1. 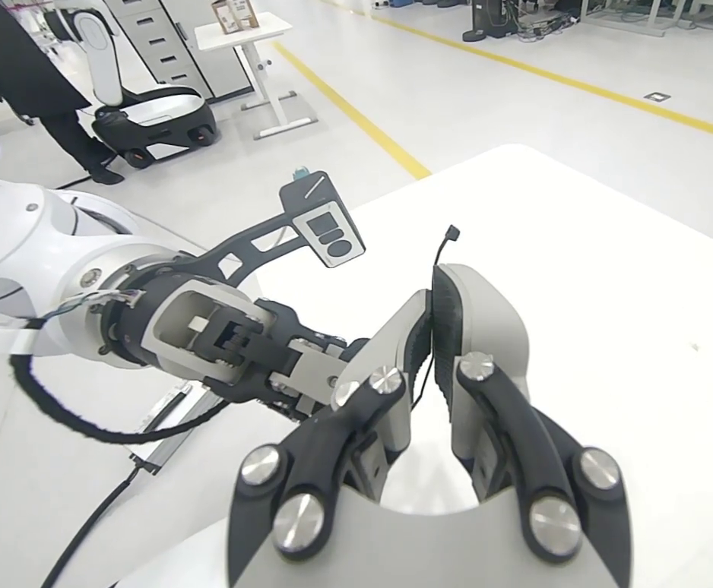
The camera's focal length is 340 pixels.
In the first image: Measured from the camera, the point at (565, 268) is 0.43 m away.
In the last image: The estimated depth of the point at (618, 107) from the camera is 1.85 m.
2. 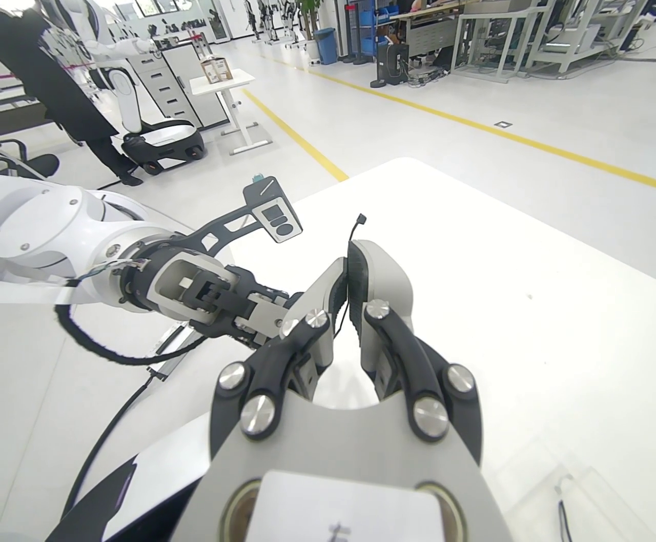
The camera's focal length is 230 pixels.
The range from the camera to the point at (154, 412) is 0.96 m.
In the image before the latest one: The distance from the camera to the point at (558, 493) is 0.06 m.
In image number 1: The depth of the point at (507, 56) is 2.81 m.
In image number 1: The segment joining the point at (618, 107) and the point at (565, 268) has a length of 2.33 m.
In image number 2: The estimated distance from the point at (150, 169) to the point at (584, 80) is 4.95 m.
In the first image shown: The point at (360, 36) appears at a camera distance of 4.14 m.
